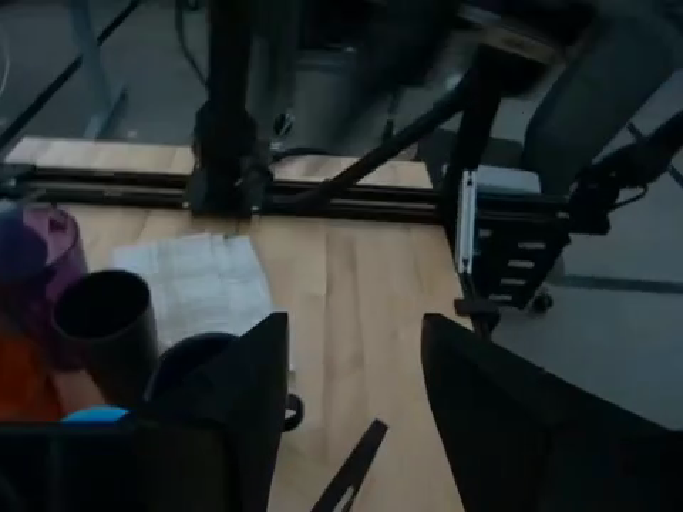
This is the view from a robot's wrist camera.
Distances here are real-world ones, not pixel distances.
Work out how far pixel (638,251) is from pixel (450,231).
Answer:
1935 mm
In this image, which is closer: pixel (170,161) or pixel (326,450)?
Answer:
pixel (326,450)
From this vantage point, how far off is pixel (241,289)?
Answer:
609 mm
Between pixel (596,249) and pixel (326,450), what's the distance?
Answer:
2145 mm
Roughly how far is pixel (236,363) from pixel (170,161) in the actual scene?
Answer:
827 mm
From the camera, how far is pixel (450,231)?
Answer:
766 mm
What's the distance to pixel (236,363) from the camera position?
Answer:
77 mm
